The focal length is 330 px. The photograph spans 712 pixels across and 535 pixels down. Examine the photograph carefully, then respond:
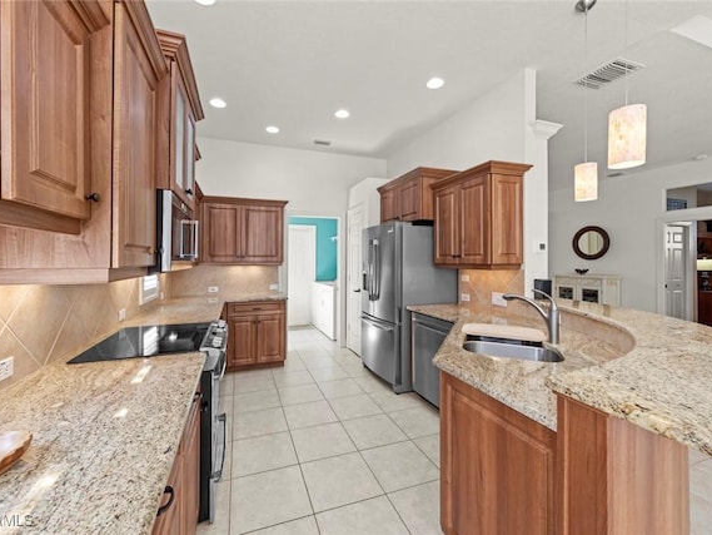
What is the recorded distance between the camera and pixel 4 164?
0.70 metres

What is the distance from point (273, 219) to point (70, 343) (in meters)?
3.14

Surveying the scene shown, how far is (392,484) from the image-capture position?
2.14 m

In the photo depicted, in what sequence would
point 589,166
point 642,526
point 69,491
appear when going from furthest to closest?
point 589,166
point 642,526
point 69,491

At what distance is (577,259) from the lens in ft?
24.1

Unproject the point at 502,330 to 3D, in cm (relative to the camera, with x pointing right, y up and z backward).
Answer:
(87, -37, -197)

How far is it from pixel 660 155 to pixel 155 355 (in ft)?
24.3

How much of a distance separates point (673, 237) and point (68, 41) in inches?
326

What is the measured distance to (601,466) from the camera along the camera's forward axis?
83 centimetres

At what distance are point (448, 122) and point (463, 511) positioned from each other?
3.97m

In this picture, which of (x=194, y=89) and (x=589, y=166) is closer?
(x=194, y=89)

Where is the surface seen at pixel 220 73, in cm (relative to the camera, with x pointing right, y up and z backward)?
(-133, 190, -316)

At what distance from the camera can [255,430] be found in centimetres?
277

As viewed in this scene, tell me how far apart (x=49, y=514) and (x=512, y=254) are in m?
3.26

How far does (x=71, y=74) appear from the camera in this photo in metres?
0.94

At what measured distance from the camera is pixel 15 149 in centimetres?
72

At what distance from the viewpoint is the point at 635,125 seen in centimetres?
209

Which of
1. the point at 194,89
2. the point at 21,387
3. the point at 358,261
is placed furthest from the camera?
the point at 358,261

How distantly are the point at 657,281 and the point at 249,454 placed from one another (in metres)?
7.12

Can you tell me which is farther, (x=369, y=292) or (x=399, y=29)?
(x=369, y=292)

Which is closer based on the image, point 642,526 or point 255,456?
point 642,526

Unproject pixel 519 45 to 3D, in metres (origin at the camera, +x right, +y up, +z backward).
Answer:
(1.36, 1.85, -2.76)

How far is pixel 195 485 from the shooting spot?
5.22 ft
